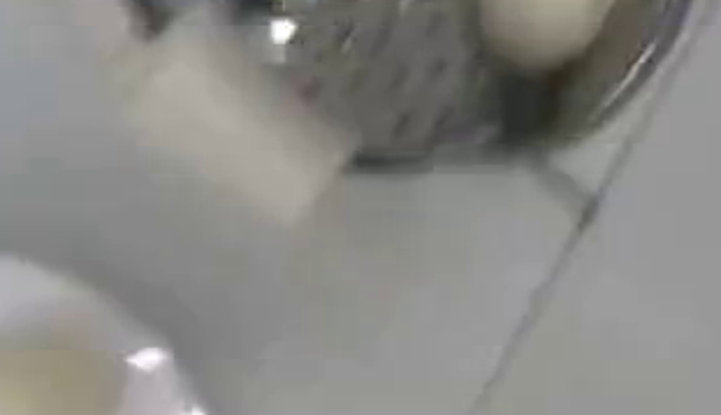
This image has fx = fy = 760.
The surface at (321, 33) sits 0.359m from the camera.
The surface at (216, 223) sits 0.485m from the camera.
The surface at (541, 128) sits 0.395m from the camera.
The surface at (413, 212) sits 0.557m from the camera.
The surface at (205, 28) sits 0.276m from the camera.
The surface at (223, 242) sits 0.487m from the camera.
